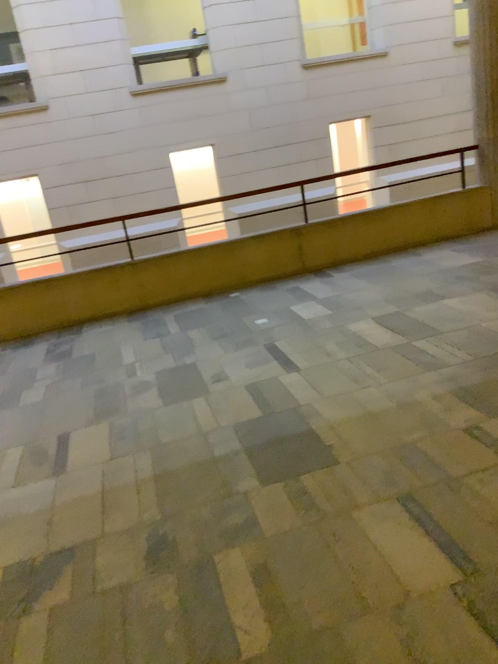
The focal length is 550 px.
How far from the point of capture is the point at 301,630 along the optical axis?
1.62 m

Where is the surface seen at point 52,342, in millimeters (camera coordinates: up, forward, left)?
(-157, 4906, 1739)

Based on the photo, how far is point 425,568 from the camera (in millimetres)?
1767

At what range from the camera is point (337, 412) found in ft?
9.29

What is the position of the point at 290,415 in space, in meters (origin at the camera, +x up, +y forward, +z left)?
(-0.47, 2.90, -0.22)

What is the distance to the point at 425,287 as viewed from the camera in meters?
4.57

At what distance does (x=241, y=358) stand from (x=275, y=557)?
193 centimetres

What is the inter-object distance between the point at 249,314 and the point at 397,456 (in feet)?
8.35

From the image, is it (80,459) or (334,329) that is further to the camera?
(334,329)

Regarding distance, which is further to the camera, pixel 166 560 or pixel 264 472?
pixel 264 472

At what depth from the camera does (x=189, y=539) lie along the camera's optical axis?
210cm

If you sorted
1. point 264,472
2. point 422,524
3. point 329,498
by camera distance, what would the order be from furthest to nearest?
point 264,472
point 329,498
point 422,524

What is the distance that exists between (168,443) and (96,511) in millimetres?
558

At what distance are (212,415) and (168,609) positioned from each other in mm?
1343

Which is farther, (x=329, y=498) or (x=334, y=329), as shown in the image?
(x=334, y=329)

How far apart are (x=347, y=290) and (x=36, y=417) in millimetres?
2806

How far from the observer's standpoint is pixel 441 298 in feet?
13.9

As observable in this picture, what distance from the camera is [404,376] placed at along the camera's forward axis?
308 cm

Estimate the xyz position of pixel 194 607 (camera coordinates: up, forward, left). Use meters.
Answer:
(-0.91, 1.77, 0.17)

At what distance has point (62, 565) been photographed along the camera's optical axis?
6.80 feet

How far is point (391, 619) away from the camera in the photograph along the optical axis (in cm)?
161

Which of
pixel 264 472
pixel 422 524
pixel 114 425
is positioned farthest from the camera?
pixel 114 425

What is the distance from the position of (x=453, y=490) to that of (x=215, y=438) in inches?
46.6
